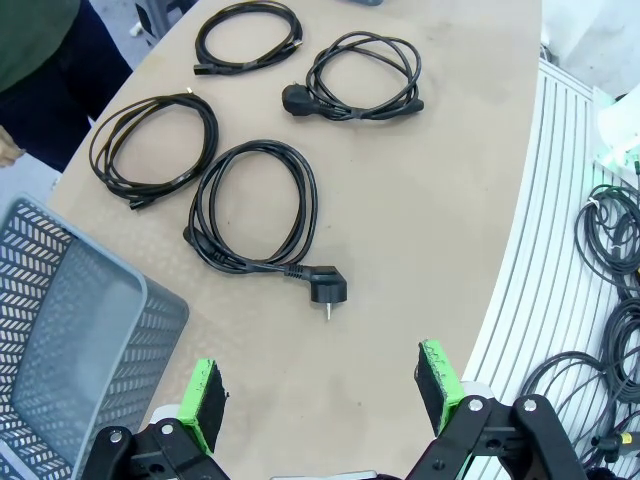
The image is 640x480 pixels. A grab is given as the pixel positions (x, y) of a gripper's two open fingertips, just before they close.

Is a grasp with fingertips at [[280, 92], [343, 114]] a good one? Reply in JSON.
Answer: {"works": false, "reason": "finger_hits_object"}

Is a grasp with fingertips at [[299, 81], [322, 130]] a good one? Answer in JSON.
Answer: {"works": false, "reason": "slips"}

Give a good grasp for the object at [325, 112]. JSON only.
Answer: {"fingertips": [[351, 140], [352, 100]]}

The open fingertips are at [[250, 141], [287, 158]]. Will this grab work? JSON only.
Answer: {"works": false, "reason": "finger_hits_object"}

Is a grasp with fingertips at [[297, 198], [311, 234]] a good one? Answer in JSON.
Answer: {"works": false, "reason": "too_narrow"}

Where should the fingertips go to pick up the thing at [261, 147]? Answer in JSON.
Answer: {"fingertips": [[258, 290], [266, 240]]}

